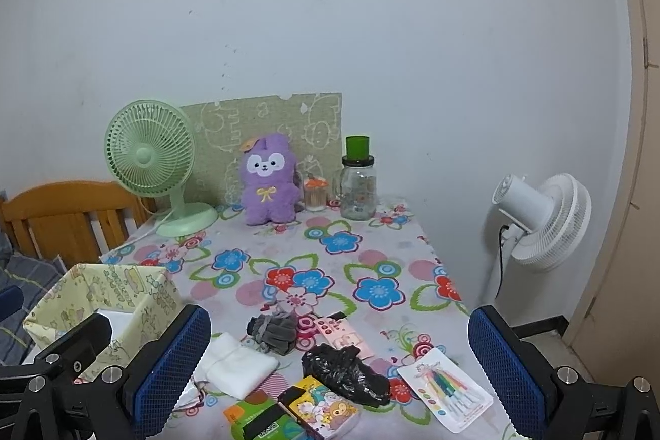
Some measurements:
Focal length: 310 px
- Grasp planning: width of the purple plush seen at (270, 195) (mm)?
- Somewhere near 125 millimeters.
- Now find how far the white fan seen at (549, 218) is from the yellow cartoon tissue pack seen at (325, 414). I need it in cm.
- Estimated: 70.5 centimeters.
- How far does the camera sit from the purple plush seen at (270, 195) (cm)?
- Around 68.3 centimeters.
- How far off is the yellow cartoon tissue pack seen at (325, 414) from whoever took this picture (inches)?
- About 10.3 inches.
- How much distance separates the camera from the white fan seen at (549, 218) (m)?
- It's 0.659 meters away.
